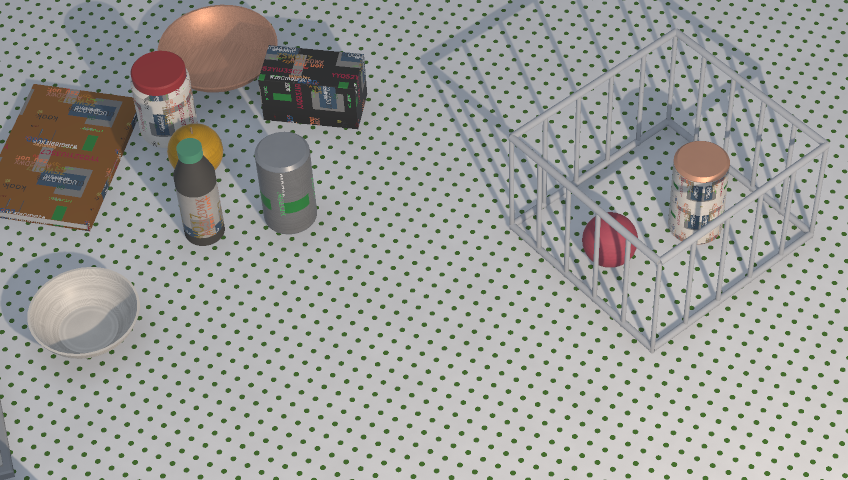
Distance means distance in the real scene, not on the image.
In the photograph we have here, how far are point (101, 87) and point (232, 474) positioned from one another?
0.645 m

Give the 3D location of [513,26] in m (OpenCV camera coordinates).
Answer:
(0.120, -0.286, 2.673)

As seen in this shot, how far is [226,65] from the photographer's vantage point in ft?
8.660

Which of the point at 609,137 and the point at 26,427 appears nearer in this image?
the point at 26,427

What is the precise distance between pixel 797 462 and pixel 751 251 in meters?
0.264

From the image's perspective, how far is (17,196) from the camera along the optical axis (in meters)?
2.493

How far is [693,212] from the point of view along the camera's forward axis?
2369 millimetres

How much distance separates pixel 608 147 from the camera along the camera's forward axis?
2.478 m

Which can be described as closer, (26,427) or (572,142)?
(26,427)

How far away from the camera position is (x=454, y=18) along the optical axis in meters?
2.687

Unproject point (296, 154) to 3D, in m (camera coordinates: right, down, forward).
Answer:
(-0.152, -0.102, 2.373)

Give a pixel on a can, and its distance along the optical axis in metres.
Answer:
(286, 182), 2.375 metres

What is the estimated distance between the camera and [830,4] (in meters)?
2.677

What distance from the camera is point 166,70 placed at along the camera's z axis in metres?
2.486

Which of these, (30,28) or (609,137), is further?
(30,28)

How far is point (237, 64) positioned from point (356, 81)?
0.208 metres

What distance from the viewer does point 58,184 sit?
2.503 m

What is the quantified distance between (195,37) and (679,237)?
0.715 m
